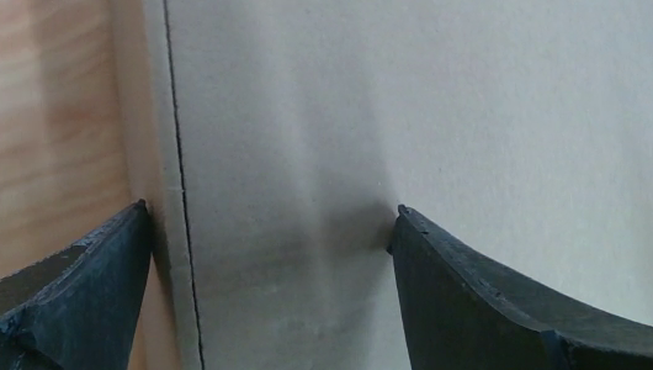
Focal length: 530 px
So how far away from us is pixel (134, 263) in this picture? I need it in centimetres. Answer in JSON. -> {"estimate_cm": 12.4}
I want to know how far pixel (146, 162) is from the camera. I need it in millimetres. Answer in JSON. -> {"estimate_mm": 138}
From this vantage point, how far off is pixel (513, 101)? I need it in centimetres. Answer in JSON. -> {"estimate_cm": 17.3}
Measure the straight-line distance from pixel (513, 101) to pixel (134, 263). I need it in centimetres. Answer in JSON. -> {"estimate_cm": 12.4}
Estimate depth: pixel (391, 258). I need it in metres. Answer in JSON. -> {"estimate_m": 0.152}
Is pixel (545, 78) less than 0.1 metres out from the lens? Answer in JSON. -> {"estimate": false}
